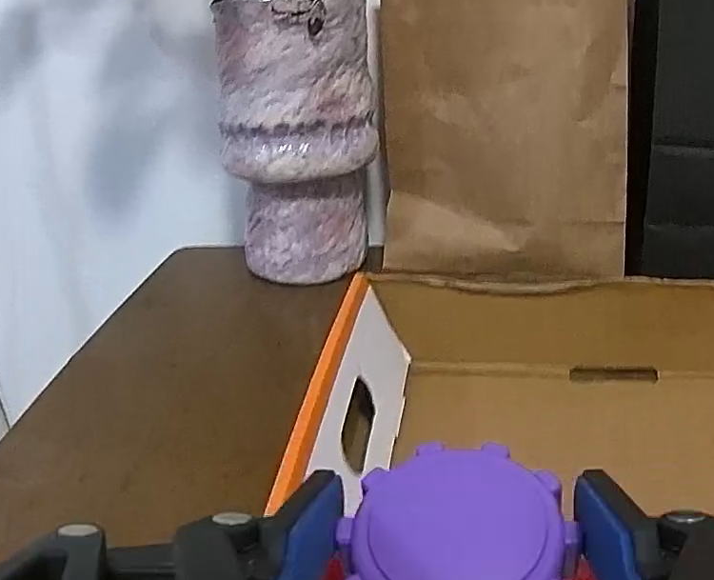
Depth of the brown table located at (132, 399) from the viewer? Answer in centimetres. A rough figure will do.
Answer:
Approximately 45 cm.
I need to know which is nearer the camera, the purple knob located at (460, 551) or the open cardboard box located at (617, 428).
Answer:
The purple knob.
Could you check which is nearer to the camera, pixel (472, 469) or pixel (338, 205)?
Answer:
Pixel (472, 469).
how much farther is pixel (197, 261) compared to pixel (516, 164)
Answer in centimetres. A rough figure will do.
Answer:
Approximately 11 cm.
